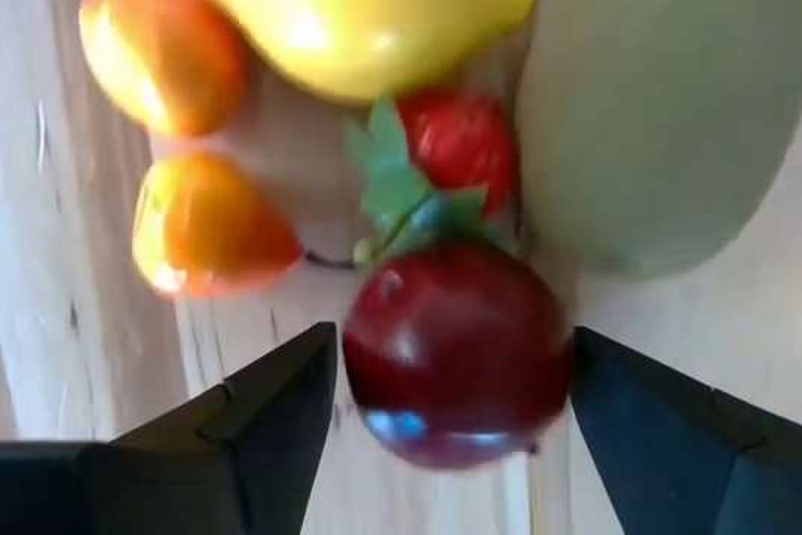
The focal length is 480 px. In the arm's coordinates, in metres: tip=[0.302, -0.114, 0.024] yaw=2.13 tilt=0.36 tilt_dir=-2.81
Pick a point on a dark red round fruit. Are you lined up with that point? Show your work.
Dark red round fruit: at (458, 357)
Going straight down, the gripper lands at: (452, 355)
Gap right in the picture ≈ -0.003 m
Gap up in the picture ≈ 0.004 m
Picture right, in the arm's axes = (cos(yaw), sin(yaw)) = (cos(2.13), sin(2.13)) = (-0.531, 0.848)
Picture up, in the arm's axes = (-sin(yaw), cos(yaw)) = (-0.848, -0.531)
Move = gap right × picture right + gap up × picture up = -0.003 × (-0.531, 0.848) + 0.004 × (-0.848, -0.531) = (-0.002, -0.005) m
Goal = tip + move = (0.302, -0.114) + (-0.002, -0.005) = (0.300, -0.119) m
Length of the move = √((-0.002)² + (-0.005)²) = 0.005 m
Lined up (within 0.02 m)? 0.005 < 0.02, so yes
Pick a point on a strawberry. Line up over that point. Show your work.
Strawberry: at (458, 141)
Going straight down, the gripper lands at: (452, 355)
Gap right in the picture ≈ -0.002 m
Gap up in the picture ≈ 0.044 m
Picture right, in the arm's axes = (cos(yaw), sin(yaw)) = (cos(2.13), sin(2.13)) = (-0.531, 0.848)
Picture up, in the arm's axes = (-sin(yaw), cos(yaw)) = (-0.848, -0.531)
Move = gap right × picture right + gap up × picture up = -0.002 × (-0.531, 0.848) + 0.044 × (-0.848, -0.531) = (-0.036, -0.025) m
Goal = tip + move = (0.302, -0.114) + (-0.036, -0.025) = (0.266, -0.139) m
Length of the move = √((-0.036)² + (-0.025)²) = 0.044 m
Lined up to begin with (within 0.02 m)? 0.044 ≥ 0.02, so no
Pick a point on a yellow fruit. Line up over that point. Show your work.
Yellow fruit: at (376, 36)
Going straight down, the gripper lands at: (452, 355)
Gap right in the picture ≈ -0.017 m
Gap up in the picture ≈ 0.060 m
Picture right, in the arm's axes = (cos(yaw), sin(yaw)) = (cos(2.13), sin(2.13)) = (-0.531, 0.848)
Picture up, in the arm's axes = (-sin(yaw), cos(yaw)) = (-0.848, -0.531)
Move = gap right × picture right + gap up × picture up = -0.017 × (-0.531, 0.848) + 0.060 × (-0.848, -0.531) = (-0.042, -0.046) m
Goal = tip + move = (0.302, -0.114) + (-0.042, -0.046) = (0.260, -0.160) m
Length of the move = √((-0.042)² + (-0.046)²) = 0.062 m
Lined up to begin with (within 0.02 m)? 0.062 ≥ 0.02, so no
